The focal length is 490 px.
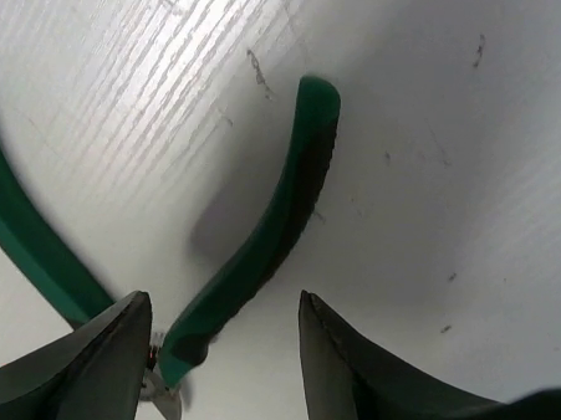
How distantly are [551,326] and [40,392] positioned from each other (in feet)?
0.548

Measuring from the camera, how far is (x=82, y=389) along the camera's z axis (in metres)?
0.082

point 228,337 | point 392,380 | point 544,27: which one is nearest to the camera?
point 392,380

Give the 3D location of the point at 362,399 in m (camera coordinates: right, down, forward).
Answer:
(0.013, 0.029, 0.073)

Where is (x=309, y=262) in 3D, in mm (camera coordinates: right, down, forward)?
(10, 19, 170)

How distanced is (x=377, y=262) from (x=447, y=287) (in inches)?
1.01

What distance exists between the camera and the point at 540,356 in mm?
178

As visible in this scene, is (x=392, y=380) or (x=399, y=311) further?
(x=399, y=311)

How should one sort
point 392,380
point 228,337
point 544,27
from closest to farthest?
point 392,380, point 544,27, point 228,337

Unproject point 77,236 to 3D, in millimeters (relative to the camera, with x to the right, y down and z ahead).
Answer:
(-74, 10, 172)

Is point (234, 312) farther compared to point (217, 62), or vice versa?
point (234, 312)

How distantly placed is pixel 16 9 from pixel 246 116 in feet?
0.245

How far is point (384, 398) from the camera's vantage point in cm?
7.0

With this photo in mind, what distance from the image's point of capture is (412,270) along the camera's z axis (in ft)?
0.550

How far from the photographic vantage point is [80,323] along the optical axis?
0.169 meters

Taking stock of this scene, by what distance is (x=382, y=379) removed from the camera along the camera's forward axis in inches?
3.22

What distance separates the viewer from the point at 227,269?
16.4 centimetres

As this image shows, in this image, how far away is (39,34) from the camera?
145 millimetres

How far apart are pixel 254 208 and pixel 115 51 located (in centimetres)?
6.4

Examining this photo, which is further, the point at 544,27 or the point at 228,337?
the point at 228,337

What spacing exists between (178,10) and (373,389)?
0.115 metres

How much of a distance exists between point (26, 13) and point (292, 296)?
124 mm

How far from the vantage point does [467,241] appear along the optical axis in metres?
0.162
